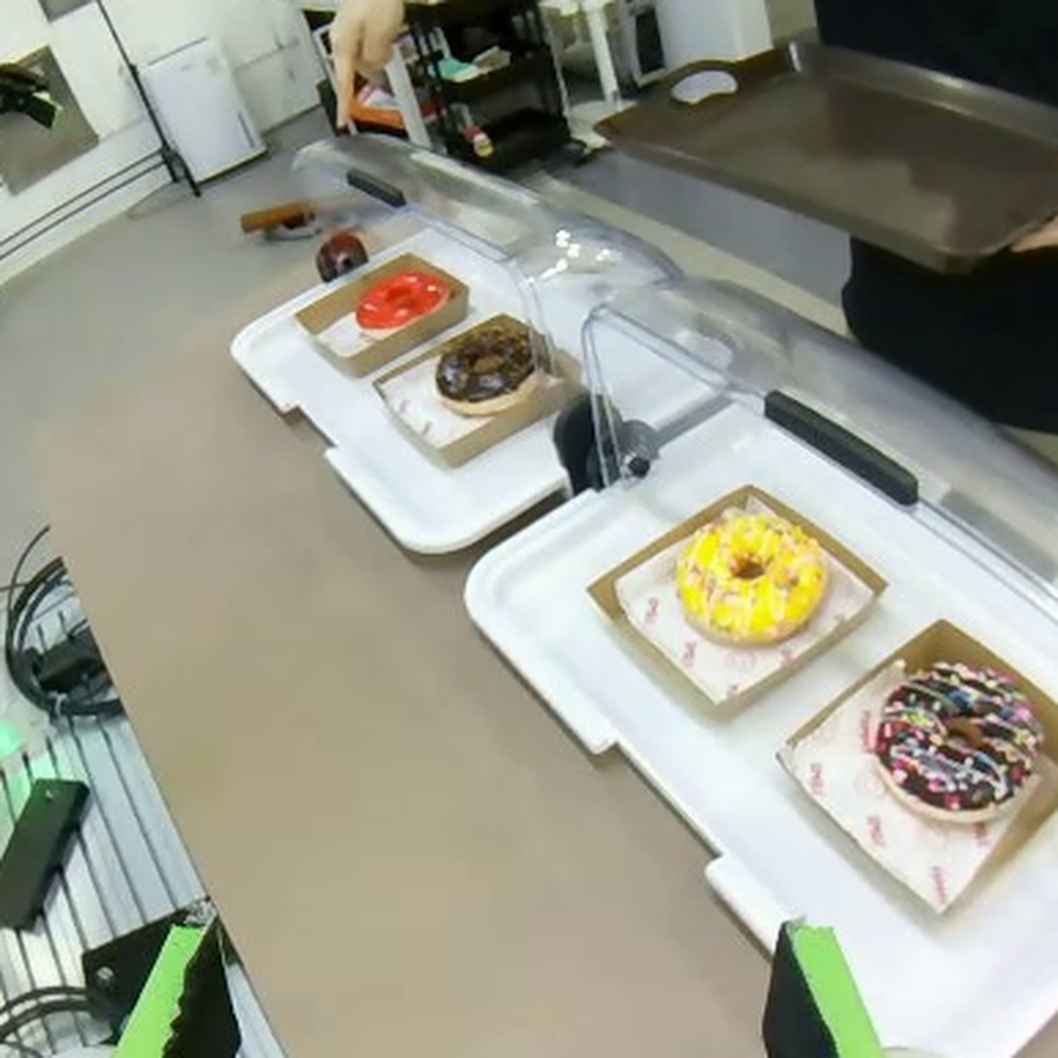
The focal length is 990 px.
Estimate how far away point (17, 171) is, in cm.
341.8
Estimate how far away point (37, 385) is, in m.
2.951
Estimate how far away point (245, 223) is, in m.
3.081
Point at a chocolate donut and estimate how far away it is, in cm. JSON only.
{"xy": [960, 735], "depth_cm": 48.1}
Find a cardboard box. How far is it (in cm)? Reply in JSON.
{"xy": [779, 661], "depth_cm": 57.4}
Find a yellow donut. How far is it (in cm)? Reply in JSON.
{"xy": [749, 571], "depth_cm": 61.8}
